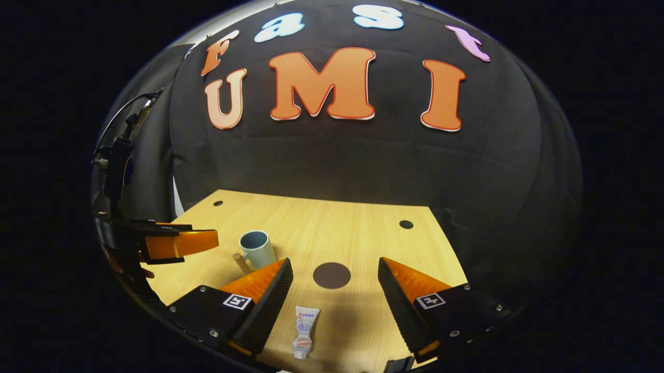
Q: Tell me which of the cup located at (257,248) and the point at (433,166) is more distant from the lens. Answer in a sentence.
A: The point at (433,166), it's more distant.
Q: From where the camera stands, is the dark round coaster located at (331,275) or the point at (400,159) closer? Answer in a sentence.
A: Pretty sure it's the dark round coaster located at (331,275).
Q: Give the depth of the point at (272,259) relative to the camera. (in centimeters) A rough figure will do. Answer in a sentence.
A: It's 36 centimeters away.
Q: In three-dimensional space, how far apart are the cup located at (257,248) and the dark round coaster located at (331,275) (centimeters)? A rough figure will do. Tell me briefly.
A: 20 centimeters or so.
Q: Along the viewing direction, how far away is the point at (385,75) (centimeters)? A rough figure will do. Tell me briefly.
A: 40 centimeters, roughly.
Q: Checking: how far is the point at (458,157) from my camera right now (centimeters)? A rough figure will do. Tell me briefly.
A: Close to 50 centimeters.
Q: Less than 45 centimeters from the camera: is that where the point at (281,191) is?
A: Nope
